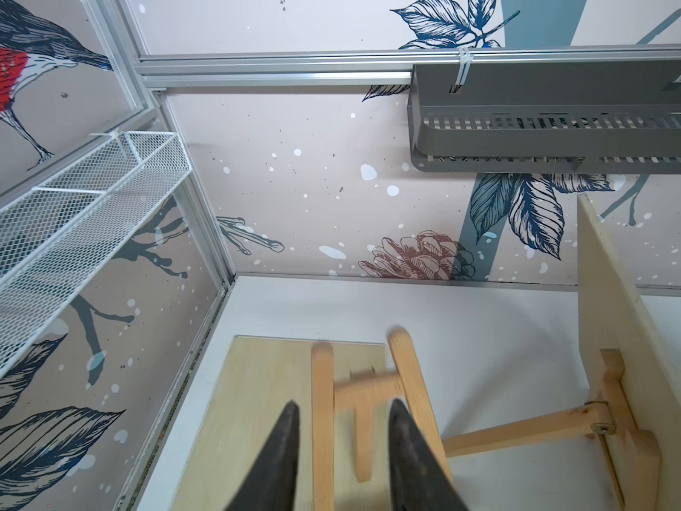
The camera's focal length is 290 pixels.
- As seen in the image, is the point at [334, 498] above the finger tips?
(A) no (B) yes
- (A)
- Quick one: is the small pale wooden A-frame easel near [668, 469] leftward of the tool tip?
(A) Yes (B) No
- (B)
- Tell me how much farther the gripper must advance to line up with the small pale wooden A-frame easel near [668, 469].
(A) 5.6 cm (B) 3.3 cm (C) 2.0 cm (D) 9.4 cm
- (A)
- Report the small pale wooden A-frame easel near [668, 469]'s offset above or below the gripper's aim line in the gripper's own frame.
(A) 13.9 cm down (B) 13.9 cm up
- (A)
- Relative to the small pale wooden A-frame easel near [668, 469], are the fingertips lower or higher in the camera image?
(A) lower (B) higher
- (B)
